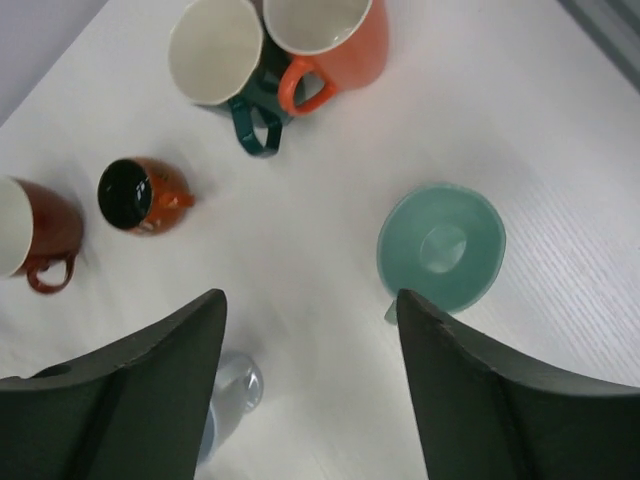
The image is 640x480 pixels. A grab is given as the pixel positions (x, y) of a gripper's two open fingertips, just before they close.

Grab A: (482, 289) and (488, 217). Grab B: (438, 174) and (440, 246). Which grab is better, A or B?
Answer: B

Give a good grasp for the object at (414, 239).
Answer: [[462, 315], [504, 202]]

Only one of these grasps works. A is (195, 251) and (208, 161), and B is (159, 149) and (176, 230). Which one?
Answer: B

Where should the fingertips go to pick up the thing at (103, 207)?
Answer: [[143, 240], [155, 154]]

